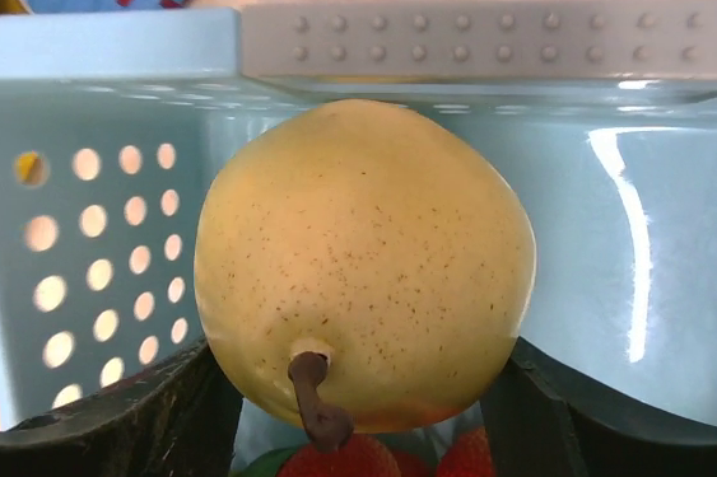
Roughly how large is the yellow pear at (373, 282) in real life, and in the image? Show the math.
True size ≈ 6.9 cm
Opposite edges: (218, 174), (500, 371)
Size in the image = √((500 − 218)² + (371 − 174)²) = 344 px
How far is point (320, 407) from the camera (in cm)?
7.9
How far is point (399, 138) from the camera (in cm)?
9.3
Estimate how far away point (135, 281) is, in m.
0.148
